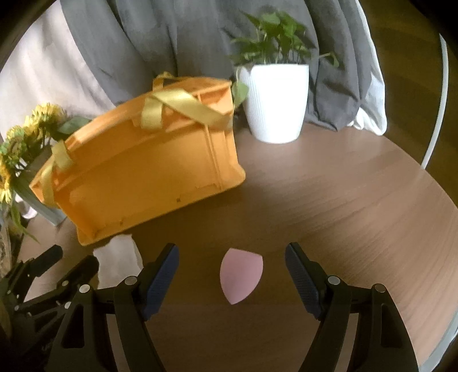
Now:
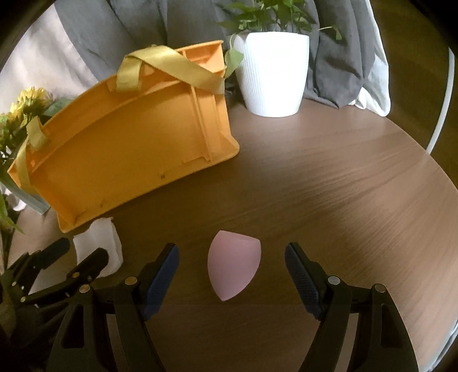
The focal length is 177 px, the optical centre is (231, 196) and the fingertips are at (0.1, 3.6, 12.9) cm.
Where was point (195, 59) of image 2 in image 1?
[208, 99]
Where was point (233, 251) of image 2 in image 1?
[240, 265]
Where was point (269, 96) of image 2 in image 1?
[272, 122]
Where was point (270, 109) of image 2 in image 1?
[273, 135]
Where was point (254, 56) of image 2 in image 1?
[258, 87]
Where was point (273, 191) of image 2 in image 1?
[276, 213]
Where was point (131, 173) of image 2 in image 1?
[150, 196]
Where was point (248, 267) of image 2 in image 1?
[253, 277]
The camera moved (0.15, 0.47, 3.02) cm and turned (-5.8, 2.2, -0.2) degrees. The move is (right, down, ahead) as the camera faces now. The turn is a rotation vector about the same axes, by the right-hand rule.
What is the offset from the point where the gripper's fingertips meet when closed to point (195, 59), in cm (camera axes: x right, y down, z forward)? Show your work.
Same point in image 1: (208, 99)
Lens distortion: too large to triangulate
Estimated depth ~ 10.9 cm
Right of the camera ~ -2.9 cm
Down from the camera ~ -11.2 cm
Offset = (right, down, depth) - fingertips = (-2.9, -11.2, 10.9) - (0.1, 3.6, 12.9) = (-3.0, -14.8, -2.0) cm
Would the fingertips close on that exact spot? no
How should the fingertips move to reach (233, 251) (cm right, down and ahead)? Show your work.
Same point in image 1: (240, 265)
Lens distortion: small
With the camera's turn undone = (240, 265) rotated by (5.8, -2.2, 0.2) degrees = (233, 245)
Shift in y = 245 - 251 = -6 px, too small to triangulate
Estimated depth ~ 11.2 cm
Right of the camera = (x - centre x) * depth / focal length = (233 - 231) * 11.2 / 177 = 0.1 cm
Down from the camera = (y - centre y) * depth / focal length = (251 - 196) * 11.2 / 177 = 3.5 cm
Offset = (right, down, depth) - fingertips = (0.1, 3.5, 11.2) - (0.1, 3.6, 12.9) = (0.0, -0.1, -1.7) cm
Would the fingertips close on that exact spot? yes
